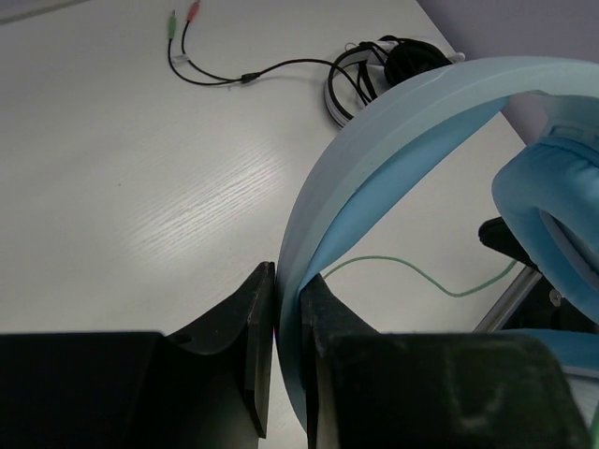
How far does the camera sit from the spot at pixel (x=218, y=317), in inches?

That's 3.5 in.

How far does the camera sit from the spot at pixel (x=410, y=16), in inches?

That's 27.1 in.

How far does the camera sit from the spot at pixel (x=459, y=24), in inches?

That's 27.3 in.

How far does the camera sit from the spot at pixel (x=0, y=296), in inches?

That's 14.5 in.

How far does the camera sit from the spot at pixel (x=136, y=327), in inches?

That's 15.8 in.

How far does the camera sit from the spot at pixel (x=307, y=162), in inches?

That's 20.9 in.

